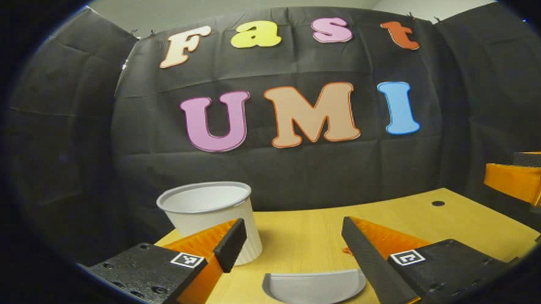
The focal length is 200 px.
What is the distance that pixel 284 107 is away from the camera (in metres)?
0.63

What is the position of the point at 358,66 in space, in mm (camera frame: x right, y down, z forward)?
(309, -350, 581)

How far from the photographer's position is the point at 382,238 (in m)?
0.08

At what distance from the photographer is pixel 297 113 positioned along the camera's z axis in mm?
625

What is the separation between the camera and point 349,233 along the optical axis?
111 mm

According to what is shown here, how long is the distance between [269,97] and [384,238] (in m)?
0.61

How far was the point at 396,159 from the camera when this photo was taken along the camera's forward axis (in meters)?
0.60

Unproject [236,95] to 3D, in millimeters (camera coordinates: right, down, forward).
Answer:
(-122, -222, 640)

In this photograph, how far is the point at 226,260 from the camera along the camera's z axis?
3.61 inches

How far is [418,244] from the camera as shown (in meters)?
0.07

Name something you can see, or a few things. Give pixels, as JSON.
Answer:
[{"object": "white ribbed garbage bin", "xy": [208, 214]}, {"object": "wooden desktop", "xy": [453, 220]}, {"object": "grey dustpan", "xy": [313, 289]}]

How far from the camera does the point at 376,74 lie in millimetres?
577
